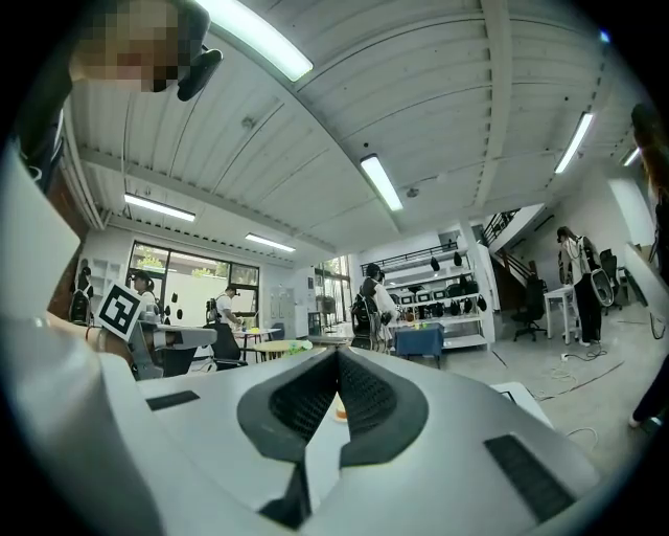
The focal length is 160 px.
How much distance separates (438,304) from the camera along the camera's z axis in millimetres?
2573

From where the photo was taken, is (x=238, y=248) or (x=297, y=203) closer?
(x=297, y=203)

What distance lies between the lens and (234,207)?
2.291m

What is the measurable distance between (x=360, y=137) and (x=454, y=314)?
3.046 metres

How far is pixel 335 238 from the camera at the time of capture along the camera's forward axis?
4068 mm

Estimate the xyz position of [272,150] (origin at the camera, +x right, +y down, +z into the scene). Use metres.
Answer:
(-0.785, -1.436, 1.536)

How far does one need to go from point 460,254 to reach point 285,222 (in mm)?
3627

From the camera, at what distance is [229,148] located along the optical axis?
136.6 cm

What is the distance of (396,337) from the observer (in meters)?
2.104

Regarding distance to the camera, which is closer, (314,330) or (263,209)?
(263,209)

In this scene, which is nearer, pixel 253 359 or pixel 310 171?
pixel 310 171

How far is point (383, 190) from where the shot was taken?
1930mm

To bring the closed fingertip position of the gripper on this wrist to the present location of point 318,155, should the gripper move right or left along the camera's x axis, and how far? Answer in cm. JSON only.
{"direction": "left", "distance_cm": 23.8}

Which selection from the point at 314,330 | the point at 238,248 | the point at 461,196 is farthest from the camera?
the point at 314,330

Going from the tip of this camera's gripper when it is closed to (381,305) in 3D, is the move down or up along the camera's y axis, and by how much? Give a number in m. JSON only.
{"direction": "down", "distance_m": 0.312}

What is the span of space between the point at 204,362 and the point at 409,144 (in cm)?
551.7

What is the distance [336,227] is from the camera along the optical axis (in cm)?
355.3

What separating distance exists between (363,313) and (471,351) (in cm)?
242.8

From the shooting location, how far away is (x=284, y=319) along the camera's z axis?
14.589ft

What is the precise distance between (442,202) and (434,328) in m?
2.460

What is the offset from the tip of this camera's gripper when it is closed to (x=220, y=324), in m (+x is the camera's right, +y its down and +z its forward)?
(-1.346, 0.566, 1.402)

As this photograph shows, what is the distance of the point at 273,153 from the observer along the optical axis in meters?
1.582

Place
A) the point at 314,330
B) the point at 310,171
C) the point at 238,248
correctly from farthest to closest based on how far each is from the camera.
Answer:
1. the point at 314,330
2. the point at 238,248
3. the point at 310,171

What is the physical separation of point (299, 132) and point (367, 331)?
2245mm

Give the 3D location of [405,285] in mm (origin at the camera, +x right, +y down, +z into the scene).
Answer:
(1370, 309, 3057)

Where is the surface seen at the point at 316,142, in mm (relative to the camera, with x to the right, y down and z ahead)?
(-251, -1477, 1527)

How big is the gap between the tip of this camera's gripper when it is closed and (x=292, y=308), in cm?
501.9
